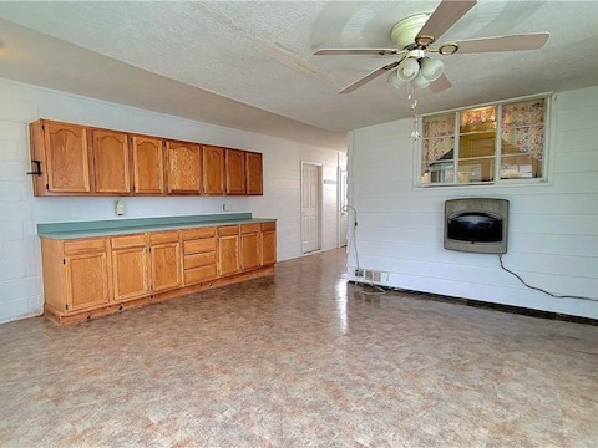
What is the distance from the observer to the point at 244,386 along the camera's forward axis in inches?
89.5

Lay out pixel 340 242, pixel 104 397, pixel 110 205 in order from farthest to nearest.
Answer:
pixel 340 242 > pixel 110 205 > pixel 104 397

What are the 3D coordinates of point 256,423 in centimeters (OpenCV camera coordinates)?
(-26, 117, 191)

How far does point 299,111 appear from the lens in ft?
13.4

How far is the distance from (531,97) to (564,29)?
1636 mm

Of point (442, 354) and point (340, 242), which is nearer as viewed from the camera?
point (442, 354)

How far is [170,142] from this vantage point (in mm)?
4376

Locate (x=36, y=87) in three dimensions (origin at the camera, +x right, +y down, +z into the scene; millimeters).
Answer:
(-2904, -1511, 3343)

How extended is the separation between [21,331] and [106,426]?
206 centimetres

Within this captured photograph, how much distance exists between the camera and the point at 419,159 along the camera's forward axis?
4695 millimetres

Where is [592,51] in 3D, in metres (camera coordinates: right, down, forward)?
(2.25, -1.34, 2.81)

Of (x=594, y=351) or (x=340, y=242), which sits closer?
(x=594, y=351)

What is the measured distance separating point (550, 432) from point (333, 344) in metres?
1.49

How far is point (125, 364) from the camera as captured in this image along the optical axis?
2.50 metres

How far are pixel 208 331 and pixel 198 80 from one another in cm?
241

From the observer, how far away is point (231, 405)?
2063 millimetres

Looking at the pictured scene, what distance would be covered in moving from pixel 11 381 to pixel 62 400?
0.56 metres

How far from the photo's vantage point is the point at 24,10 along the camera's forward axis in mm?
1732

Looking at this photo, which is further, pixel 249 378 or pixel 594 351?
pixel 594 351

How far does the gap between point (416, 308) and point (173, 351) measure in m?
2.85

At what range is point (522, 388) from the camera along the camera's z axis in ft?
7.96

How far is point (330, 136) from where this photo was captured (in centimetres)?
670

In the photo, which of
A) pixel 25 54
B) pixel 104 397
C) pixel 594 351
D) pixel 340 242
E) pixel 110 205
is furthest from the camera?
pixel 340 242
